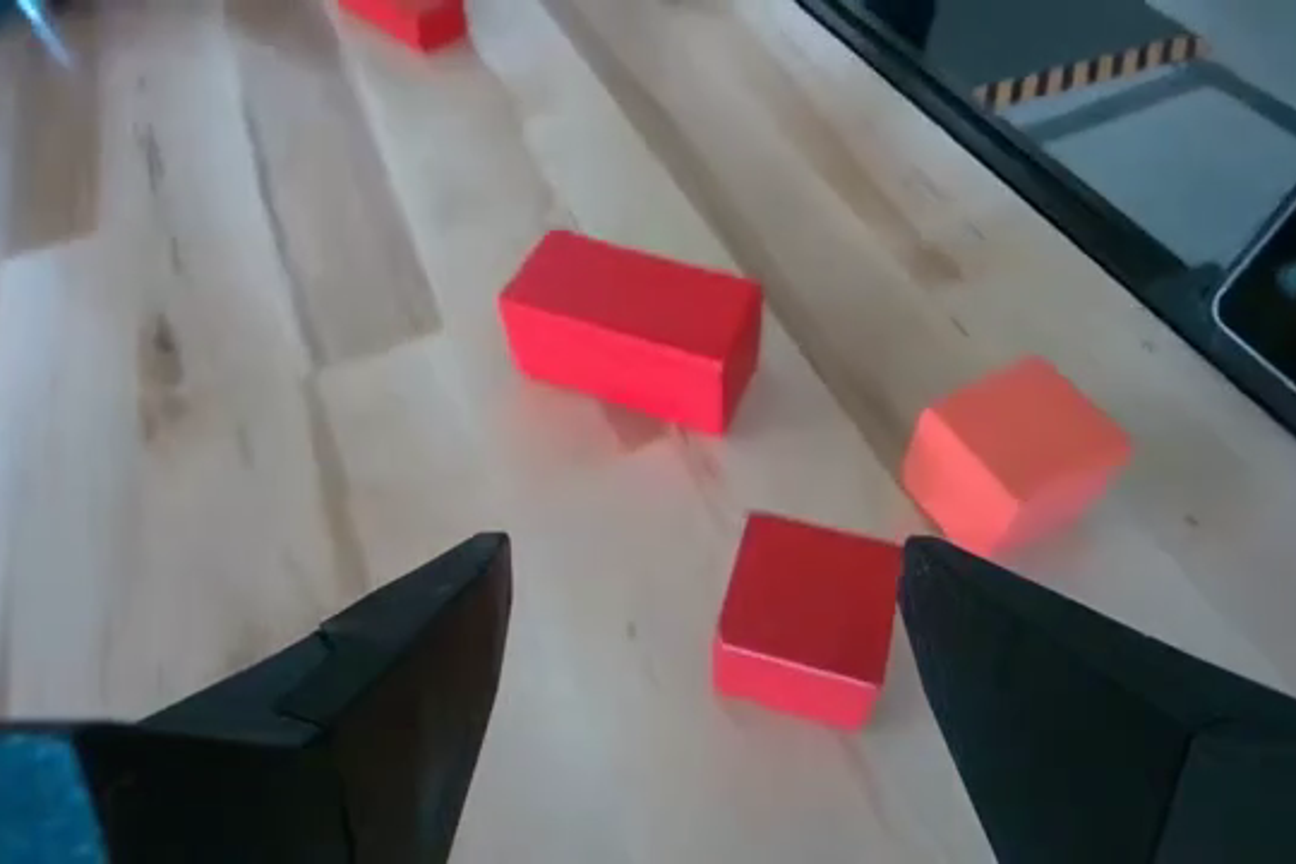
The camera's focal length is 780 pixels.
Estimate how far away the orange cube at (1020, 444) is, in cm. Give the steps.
Actual size: about 4.1 cm
Endpoints: (940, 526), (1077, 388)
Apparent size = sqrt((1077 - 940)^2 + (526 - 388)^2) = 194 px
Depth = focal length * actual size / apparent size = 780 * 4.1 / 194 = 16.5 cm
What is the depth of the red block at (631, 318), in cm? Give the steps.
Actual size: about 3.9 cm
Endpoints: (607, 399), (651, 254)
Apparent size = sqrt((651 - 607)^2 + (399 - 254)^2) = 152 px
Depth = focal length * actual size / apparent size = 780 * 3.9 / 152 = 20.0 cm
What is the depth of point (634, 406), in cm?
20.5
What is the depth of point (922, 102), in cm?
27.8
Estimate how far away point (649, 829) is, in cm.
15.0
